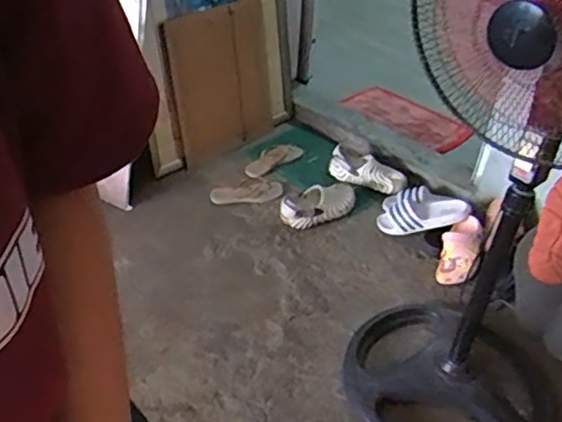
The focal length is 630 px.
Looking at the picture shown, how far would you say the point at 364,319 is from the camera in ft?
5.529

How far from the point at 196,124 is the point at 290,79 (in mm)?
485

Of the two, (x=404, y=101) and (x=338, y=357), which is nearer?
(x=338, y=357)

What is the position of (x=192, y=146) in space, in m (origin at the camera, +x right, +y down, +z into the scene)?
(-0.306, -0.223, 2.170)

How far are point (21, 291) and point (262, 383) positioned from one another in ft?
4.277

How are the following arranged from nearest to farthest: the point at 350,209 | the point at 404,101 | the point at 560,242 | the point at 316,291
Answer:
the point at 560,242 → the point at 316,291 → the point at 350,209 → the point at 404,101

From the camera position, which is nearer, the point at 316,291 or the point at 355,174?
the point at 316,291

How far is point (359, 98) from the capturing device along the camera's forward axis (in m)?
2.502

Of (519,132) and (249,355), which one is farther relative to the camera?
(249,355)

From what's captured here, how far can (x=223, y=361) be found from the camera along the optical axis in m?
1.563

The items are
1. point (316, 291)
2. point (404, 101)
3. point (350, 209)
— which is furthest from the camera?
point (404, 101)

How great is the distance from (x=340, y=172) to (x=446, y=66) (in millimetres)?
1100

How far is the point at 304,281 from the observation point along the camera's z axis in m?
1.806

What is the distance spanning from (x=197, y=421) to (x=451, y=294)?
2.552 ft

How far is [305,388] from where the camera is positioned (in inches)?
59.96

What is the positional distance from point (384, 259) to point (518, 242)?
359mm

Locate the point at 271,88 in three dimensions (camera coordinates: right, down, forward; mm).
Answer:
(-38, -454, 2345)

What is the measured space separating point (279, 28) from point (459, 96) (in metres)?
1.360

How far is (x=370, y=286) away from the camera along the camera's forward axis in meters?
1.800

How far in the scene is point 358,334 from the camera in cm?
164.9

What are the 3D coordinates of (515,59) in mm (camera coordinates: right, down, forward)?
(328, -214, 937)

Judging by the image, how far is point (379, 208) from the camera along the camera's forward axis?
6.824 feet

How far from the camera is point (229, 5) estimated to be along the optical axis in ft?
6.898
